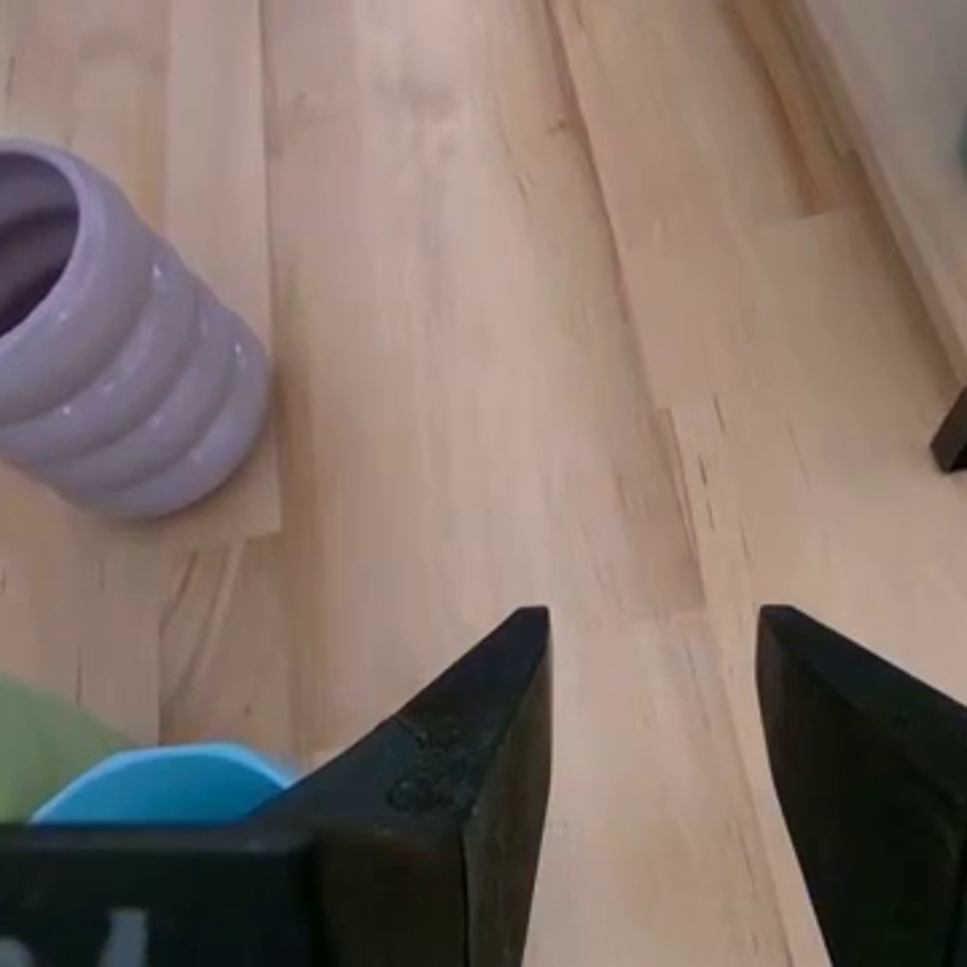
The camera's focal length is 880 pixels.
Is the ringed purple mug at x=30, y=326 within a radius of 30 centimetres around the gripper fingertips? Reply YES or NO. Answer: YES
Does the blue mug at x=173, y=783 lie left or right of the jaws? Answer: Left, no doubt.
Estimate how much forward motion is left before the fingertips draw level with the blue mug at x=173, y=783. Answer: Approximately 59 millimetres.
